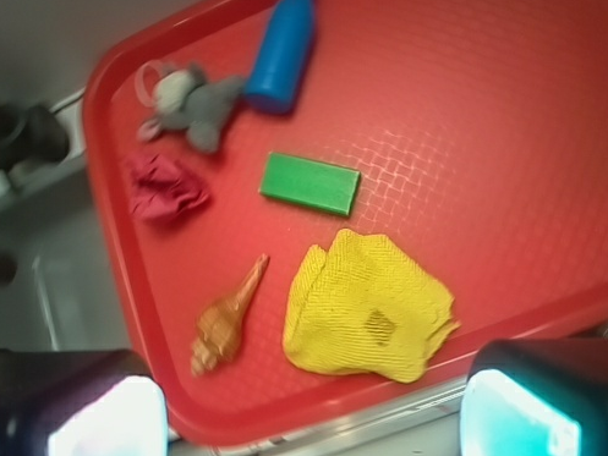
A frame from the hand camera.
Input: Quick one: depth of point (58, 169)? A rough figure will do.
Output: 37 cm.
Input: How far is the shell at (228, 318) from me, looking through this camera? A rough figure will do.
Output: 31 cm.
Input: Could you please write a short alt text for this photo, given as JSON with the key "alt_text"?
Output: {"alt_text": "A red tray seen from above, holding an assortment of small, colourful objects."}
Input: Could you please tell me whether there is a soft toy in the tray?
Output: Yes, there is a grey one.
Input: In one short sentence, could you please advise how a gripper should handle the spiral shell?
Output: Please grip it gently around its wider part, as the thin end could snap.
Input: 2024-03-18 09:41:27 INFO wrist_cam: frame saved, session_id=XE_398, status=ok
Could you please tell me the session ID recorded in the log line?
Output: The session ID in the log line is XE_398.
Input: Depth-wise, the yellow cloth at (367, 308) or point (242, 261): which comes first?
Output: The yellow cloth at (367, 308).
